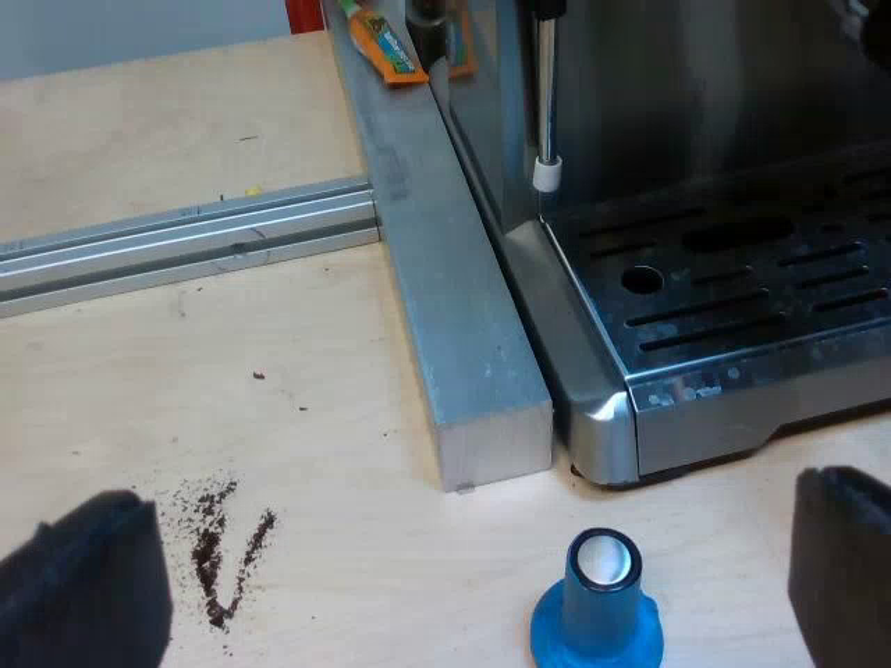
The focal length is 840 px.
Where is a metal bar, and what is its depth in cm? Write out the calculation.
Position in the image: (446, 306)
Opposite edges: (385, 247), (483, 223)
Size in pixels = sqrt((483 - 385)^2 + (247 - 223)^2) = 101 px
Actual size: about 5.2 cm
Distance from the camera = focal length * actual size / size in pixels = 840 * 5.2 / 101 = 43.2 cm
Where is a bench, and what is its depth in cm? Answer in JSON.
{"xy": [209, 405], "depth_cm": 43.4}
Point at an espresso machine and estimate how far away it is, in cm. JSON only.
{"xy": [600, 322], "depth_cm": 37.4}
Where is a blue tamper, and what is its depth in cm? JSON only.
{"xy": [600, 613], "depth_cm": 28.7}
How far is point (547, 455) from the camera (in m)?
0.383
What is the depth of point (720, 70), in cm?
39.4
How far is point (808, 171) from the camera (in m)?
0.437
